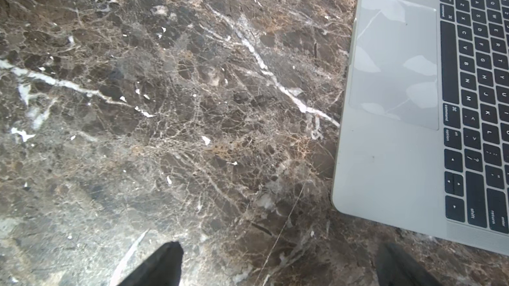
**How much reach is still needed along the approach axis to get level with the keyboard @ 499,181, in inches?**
About 3.5 in.

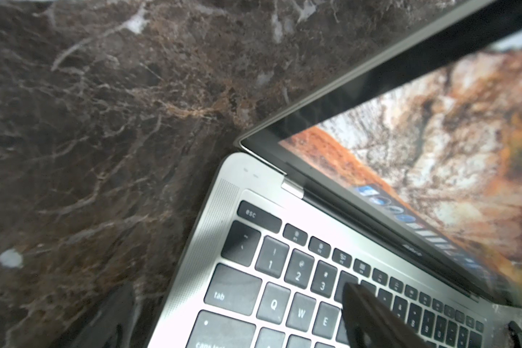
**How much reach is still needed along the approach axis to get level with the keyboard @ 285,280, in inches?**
About 0.8 in.

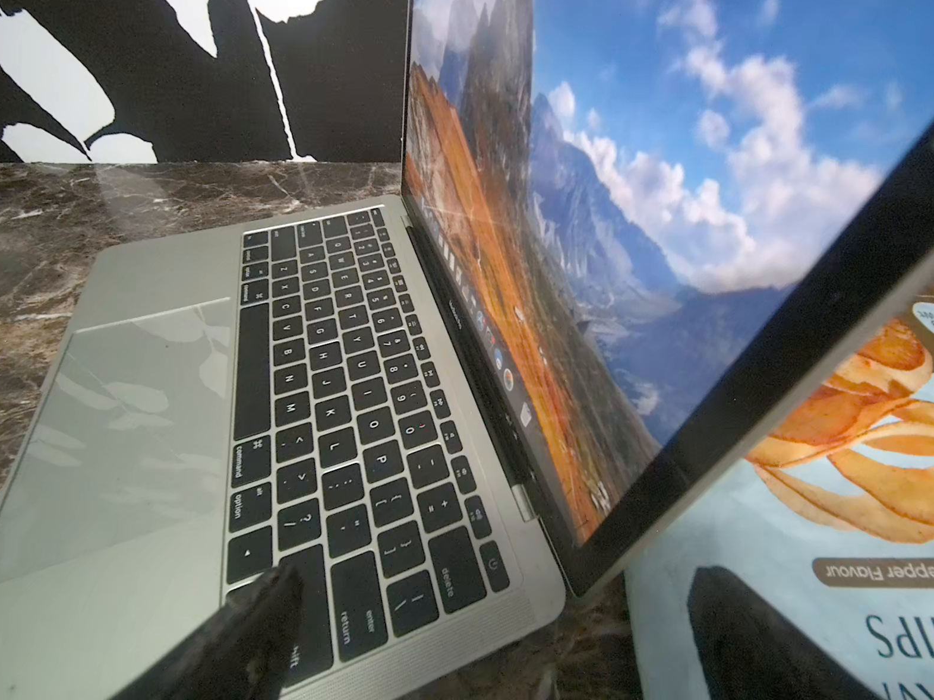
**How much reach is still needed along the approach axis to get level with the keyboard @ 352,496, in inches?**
About 2.6 in.

